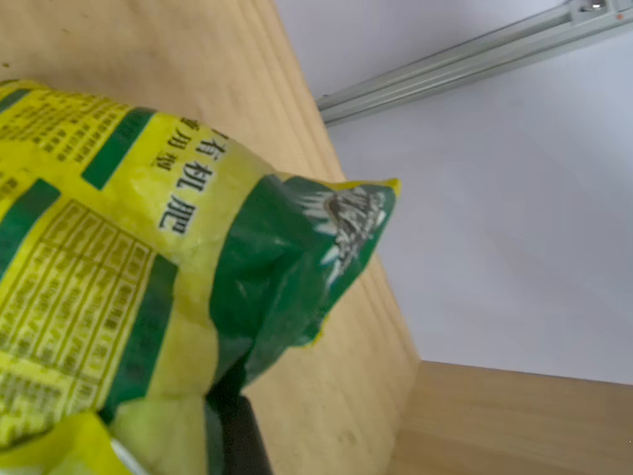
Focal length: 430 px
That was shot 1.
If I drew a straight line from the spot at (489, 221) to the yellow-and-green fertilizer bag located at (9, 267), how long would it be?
The spot at (489, 221) and the yellow-and-green fertilizer bag located at (9, 267) are 44.6 cm apart.
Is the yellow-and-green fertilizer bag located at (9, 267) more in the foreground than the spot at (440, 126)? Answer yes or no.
Yes.
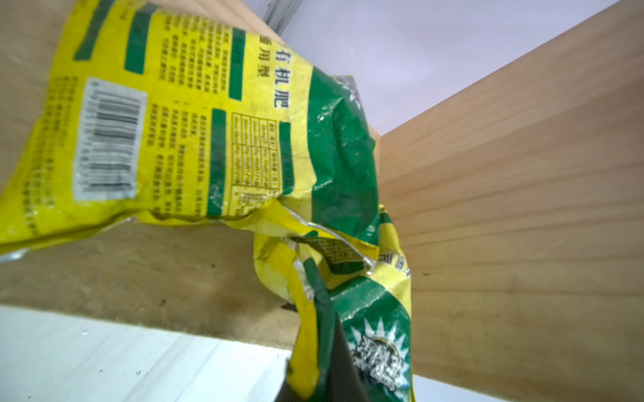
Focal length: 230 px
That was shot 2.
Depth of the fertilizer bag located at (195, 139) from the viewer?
The fertilizer bag located at (195, 139) lies at roughly 8.5 cm from the camera.
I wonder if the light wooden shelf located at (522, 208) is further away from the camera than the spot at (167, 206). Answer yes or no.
Yes.
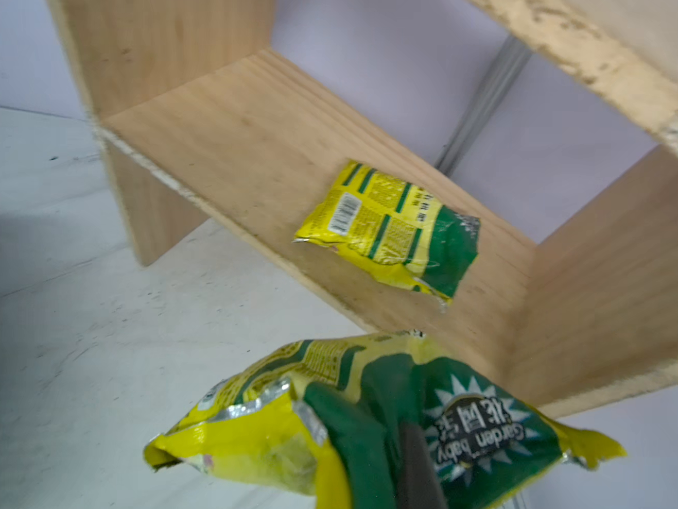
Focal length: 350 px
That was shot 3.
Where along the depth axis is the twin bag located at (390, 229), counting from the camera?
The estimated depth of the twin bag located at (390, 229) from the camera is 27.1 cm.
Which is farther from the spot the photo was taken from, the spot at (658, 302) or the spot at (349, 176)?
Out of the spot at (658, 302) and the spot at (349, 176), the one further from the camera is the spot at (349, 176).
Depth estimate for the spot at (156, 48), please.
Seen from the camera, the spot at (156, 48) lies at a depth of 29.2 cm.
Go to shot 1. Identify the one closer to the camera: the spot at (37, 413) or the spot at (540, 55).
From the camera's viewpoint, the closer of the spot at (37, 413) and the spot at (540, 55) is the spot at (37, 413).
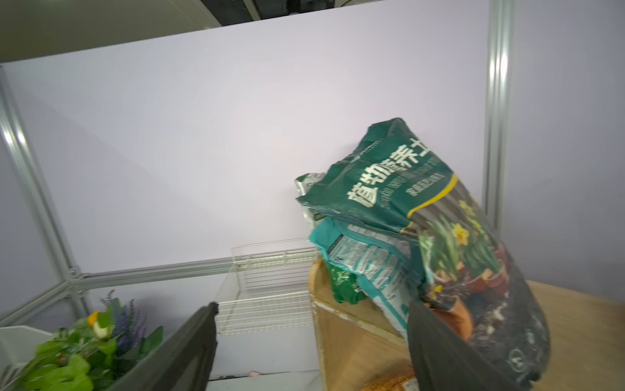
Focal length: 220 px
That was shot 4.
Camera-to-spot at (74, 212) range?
The camera sees the spot at (74, 212) at a depth of 60.6 cm.
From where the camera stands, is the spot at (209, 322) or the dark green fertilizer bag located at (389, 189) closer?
Between the dark green fertilizer bag located at (389, 189) and the spot at (209, 322), the nearer to the camera turns out to be the spot at (209, 322).
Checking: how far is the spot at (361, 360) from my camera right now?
The camera sees the spot at (361, 360) at a depth of 48.7 cm.
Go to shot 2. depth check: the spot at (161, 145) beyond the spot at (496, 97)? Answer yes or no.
No.
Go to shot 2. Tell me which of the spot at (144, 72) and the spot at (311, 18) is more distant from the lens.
When the spot at (144, 72) and the spot at (311, 18) are compared by camera distance, the farther is the spot at (311, 18).
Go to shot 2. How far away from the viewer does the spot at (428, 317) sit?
The spot at (428, 317) lies at roughly 14.0 cm from the camera.
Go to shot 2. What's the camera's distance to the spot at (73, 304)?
The range from the camera to the spot at (73, 304) is 7.8 cm.
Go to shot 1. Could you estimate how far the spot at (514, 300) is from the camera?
In camera coordinates, the spot at (514, 300) has a depth of 42.2 cm.
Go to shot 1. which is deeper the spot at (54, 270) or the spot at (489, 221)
When the spot at (54, 270) and the spot at (489, 221) are compared by camera distance, the farther is the spot at (489, 221).
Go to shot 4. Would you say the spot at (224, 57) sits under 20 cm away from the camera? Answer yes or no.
No.
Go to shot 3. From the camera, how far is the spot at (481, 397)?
The camera is separated from the spot at (481, 397) by 9.5 cm.
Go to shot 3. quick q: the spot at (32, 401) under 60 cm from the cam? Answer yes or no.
Yes.
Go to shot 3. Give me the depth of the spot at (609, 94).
The spot at (609, 94) lies at roughly 9.7 cm from the camera.
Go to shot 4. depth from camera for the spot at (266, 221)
From where the picture was taken, the spot at (266, 221) is about 60.4 cm away.
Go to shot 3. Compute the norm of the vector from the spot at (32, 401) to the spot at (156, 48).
The spot at (32, 401) and the spot at (156, 48) sit about 33.1 cm from each other.
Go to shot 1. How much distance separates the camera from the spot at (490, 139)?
In camera coordinates, the spot at (490, 139) has a depth of 48.3 cm.
